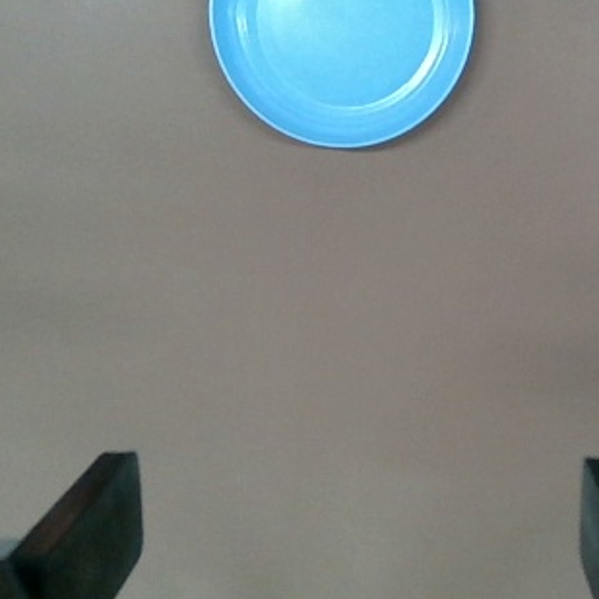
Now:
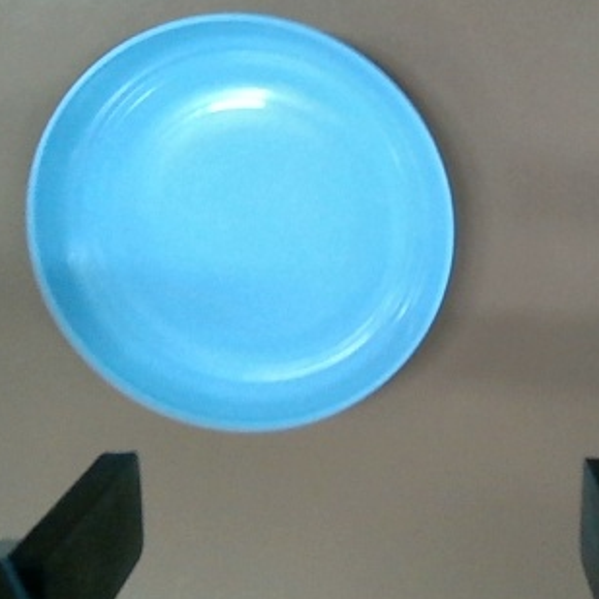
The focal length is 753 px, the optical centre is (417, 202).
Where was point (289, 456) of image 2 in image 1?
[365, 179]
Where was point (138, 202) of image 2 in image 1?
[273, 2]
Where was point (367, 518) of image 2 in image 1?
[415, 222]
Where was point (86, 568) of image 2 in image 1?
on the gripper
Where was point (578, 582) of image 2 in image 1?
[555, 268]
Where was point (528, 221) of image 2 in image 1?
[519, 17]
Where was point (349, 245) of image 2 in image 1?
[406, 30]
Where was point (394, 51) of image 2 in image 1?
out of view
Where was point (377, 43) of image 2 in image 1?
out of view
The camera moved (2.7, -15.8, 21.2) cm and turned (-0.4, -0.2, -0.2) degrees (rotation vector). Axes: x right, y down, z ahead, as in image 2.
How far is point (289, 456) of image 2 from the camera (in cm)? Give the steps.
Same point in image 1: (365, 179)
Lens distortion: small
With the camera's turn undone = (365, 179) rotated by (0.4, 0.2, 0.2) degrees = (368, 174)
Shift in y = 174 - 456 = -282 px
Pixels from centre = 174 - 202 = -28 px
Depth = (focal length · move down - pixels from centre · move ahead) / shift = (753 · (-15.8) - (-28) · 21.2) / (-282) = (-11897.4 - (-593.6)) / (-282) = -11303.8 / (-282) = 40.1 cm
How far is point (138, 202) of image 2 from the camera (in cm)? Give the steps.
Same point in image 1: (273, 2)
Lens distortion: small
With the camera's turn undone = (273, 2) rotated by (0.4, 0.2, 0.2) degrees = (276, -4)
Shift in y = -4 - 202 = -206 px
Pixels from centre = -4 - 202 = -206 px
Depth = (focal length · move down - pixels from centre · move ahead) / shift = (753 · (-15.8) - (-206) · 21.2) / (-206) = (-11897.4 - (-4367.2)) / (-206) = -7530.2 / (-206) = 36.6 cm
